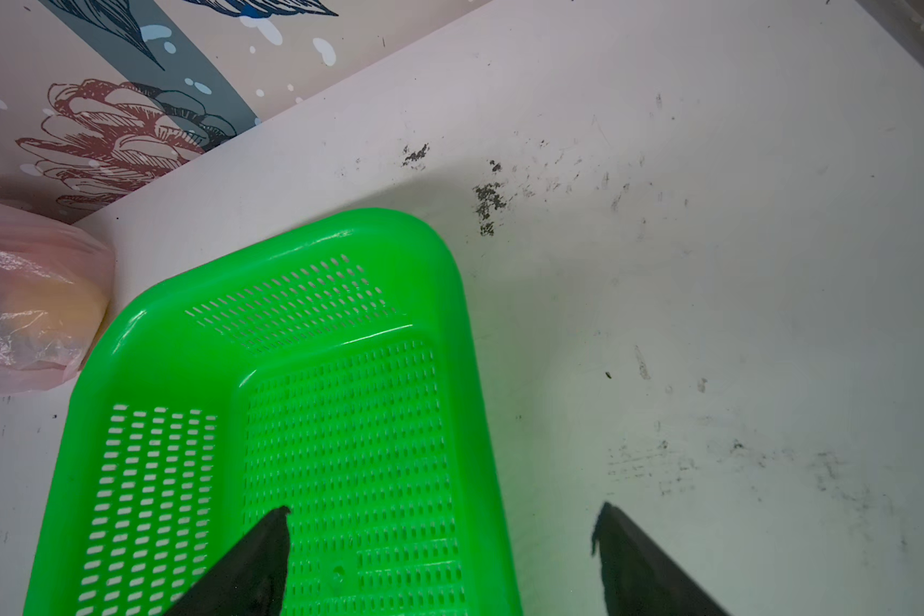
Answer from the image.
> Advance the TCP 8 centimeters along its approach direction: would it remain short of the green basket at (279, 381)? Write 1 for yes and 0 for no.
1
> How much do the fingers need to go left or right to get in line with the green basket at (279, 381)?
Left by 13.7 centimeters.
